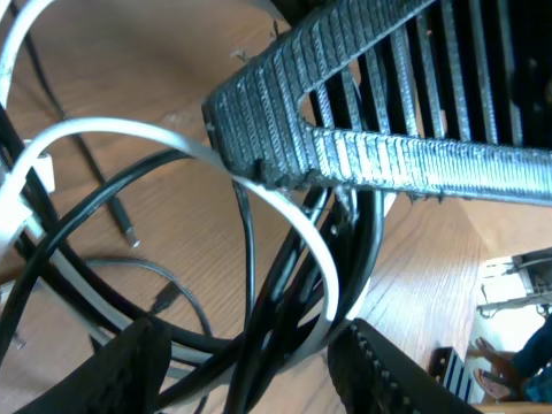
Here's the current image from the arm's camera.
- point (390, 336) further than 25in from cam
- Nope
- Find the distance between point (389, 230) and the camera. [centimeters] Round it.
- Point (389, 230) sits 56cm from the camera.
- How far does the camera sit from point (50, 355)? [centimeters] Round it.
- Along the camera's viewing axis, point (50, 355) is 22cm out.
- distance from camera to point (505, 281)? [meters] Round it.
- In camera coordinates, point (505, 281) has a depth of 3.01m.
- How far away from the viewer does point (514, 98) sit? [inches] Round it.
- The estimated depth of point (514, 98) from the camera is 3in.
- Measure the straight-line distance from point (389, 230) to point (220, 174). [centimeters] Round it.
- A straight line from point (389, 230) to point (220, 174) would be 30cm long.
